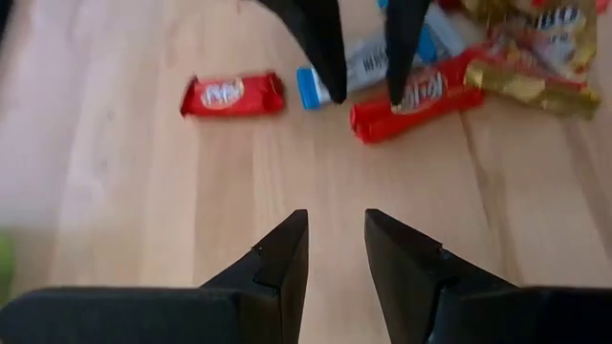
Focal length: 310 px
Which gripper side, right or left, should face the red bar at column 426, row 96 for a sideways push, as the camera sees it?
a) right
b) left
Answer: a)
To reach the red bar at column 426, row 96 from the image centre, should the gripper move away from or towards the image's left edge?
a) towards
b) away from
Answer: b)
